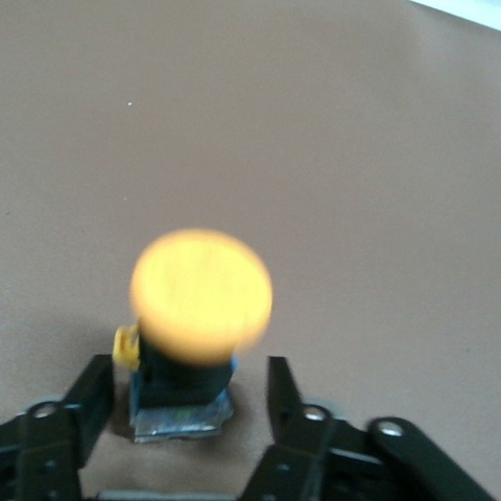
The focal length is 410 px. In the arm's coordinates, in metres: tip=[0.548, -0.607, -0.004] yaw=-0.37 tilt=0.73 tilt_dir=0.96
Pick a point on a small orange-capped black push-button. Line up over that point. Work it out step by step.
Small orange-capped black push-button: pixel (188, 346)
Going straight down, the gripper lands at: (189, 407)
Offset right in the image ≈ -0.009 m
Offset up in the image ≈ 0.000 m
Image right, in the arm's axes = (cos(yaw), sin(yaw)) = (cos(-0.37), sin(-0.37)) = (0.932, -0.362)
Image up, in the arm's axes = (-sin(yaw), cos(yaw)) = (0.362, 0.932)
Move = offset right × image right + offset up × image up = -0.009 × (0.932, -0.362) + 0.000 × (0.362, 0.932) = (-0.008, 0.003) m
Target = tip + move = (0.548, -0.607) + (-0.008, 0.003) = (0.540, -0.604) m
Distance to move = √((-0.008)² + 0.003²) = 0.009 m
Lined up before moving (within 0.02 m)? 0.009 < 0.02, so yes
